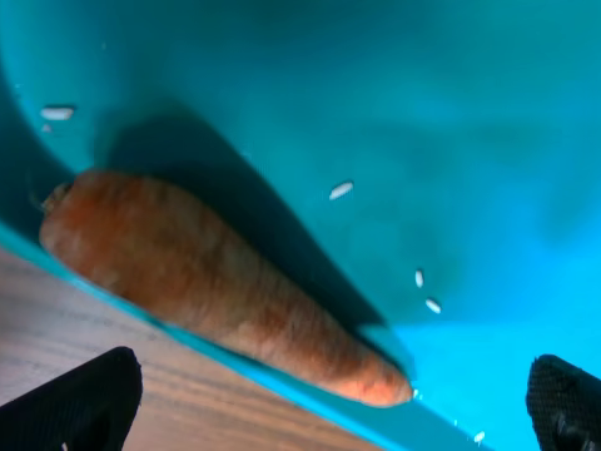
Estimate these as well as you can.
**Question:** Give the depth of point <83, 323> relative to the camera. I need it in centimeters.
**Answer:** I'd say 13.3cm.

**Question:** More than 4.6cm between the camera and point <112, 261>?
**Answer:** Yes.

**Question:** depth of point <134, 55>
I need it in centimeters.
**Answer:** The depth is 8.5cm.

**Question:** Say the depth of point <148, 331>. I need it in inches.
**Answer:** Around 5.3in.

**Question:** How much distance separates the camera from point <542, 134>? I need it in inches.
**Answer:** It's about 3.6in away.

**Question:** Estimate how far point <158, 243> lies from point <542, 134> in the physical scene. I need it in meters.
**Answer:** About 0.091m apart.

